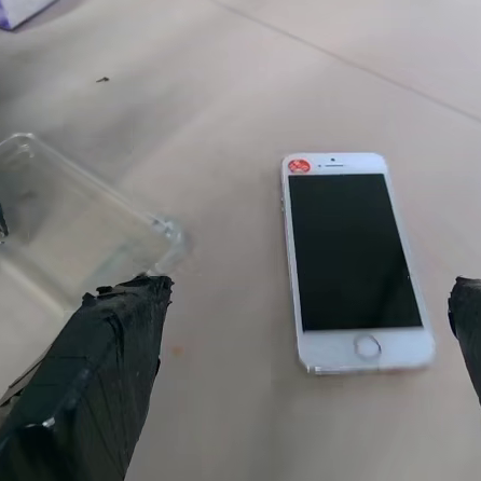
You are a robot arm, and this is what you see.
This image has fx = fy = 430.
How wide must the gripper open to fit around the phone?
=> 2.2 in
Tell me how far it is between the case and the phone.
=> 5.1 in
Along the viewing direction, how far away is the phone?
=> 7.5 in
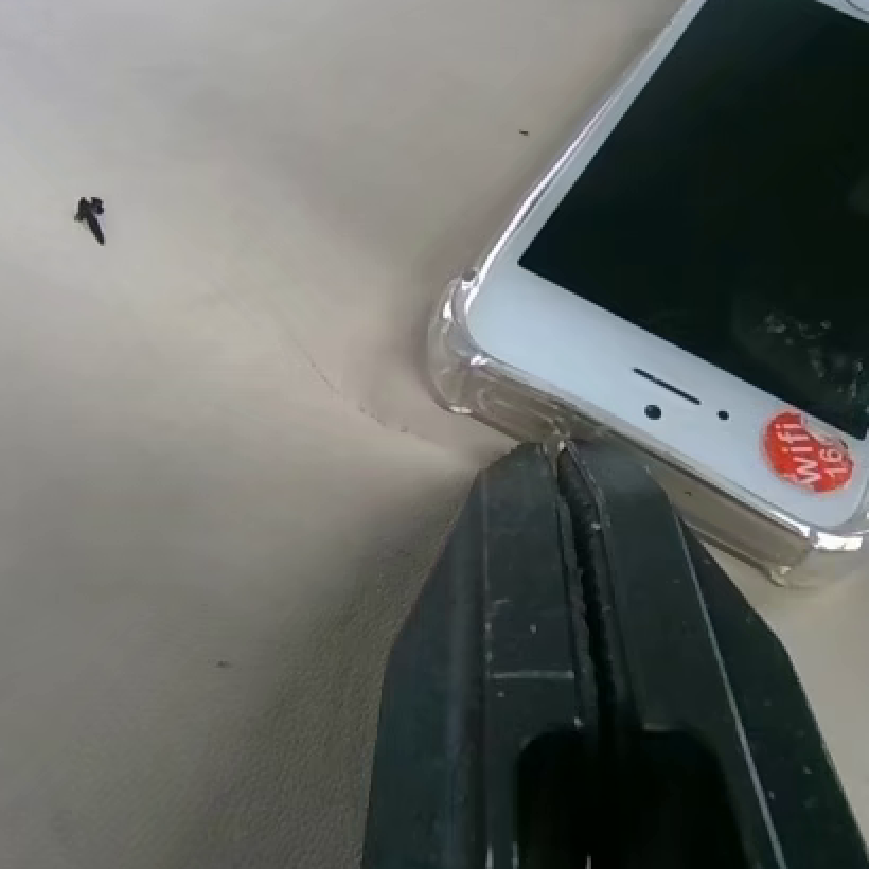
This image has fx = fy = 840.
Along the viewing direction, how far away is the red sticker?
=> 4.0 in
